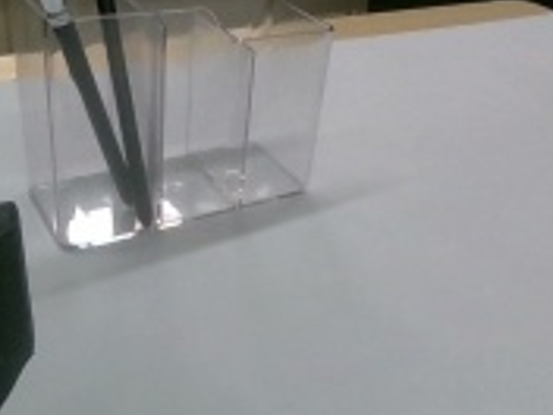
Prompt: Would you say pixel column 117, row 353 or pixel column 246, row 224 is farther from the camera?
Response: pixel column 246, row 224

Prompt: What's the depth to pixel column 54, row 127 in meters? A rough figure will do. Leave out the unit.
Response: 0.25

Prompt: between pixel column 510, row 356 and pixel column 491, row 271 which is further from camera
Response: pixel column 491, row 271

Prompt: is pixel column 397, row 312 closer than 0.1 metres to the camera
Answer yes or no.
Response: No.

